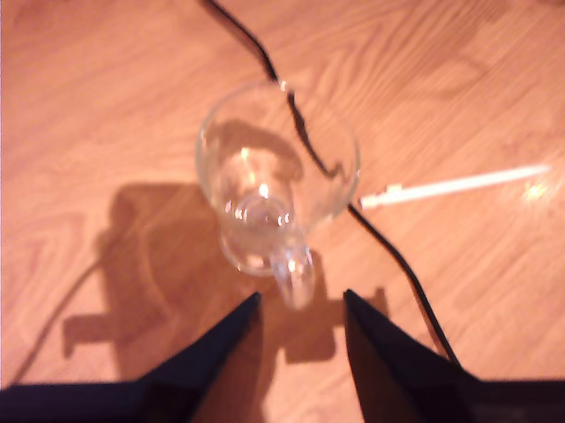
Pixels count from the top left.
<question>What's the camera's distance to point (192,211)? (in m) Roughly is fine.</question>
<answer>0.26 m</answer>
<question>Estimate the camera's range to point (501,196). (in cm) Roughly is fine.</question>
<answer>29 cm</answer>
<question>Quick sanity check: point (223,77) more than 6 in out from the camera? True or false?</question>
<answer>true</answer>
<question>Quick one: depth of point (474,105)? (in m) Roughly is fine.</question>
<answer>0.31 m</answer>
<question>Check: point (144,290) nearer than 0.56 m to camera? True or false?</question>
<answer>true</answer>
